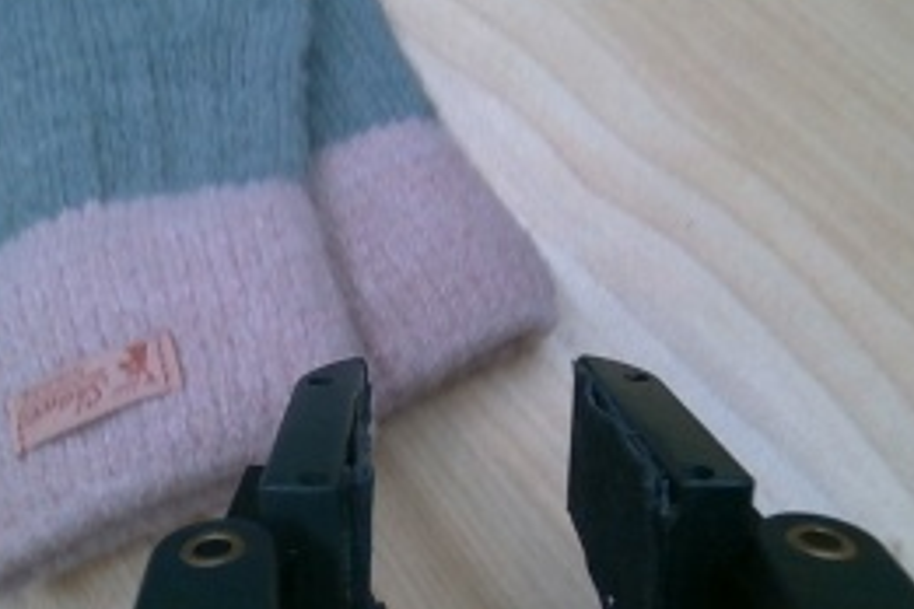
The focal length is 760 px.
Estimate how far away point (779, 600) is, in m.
0.064
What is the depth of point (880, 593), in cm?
6.2
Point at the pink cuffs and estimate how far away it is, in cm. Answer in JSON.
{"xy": [138, 211], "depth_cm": 14.4}
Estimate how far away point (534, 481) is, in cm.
14.9
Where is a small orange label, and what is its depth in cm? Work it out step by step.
Location: (92, 390)
Endpoints: (12, 424), (176, 354)
Size in the image = √((176 - 12)² + (424 - 354)²) = 178 px
Real size ≈ 3.1 cm
Depth = focal length × real size / size in the image = 760 × 3.1 / 178 = 13.2 cm
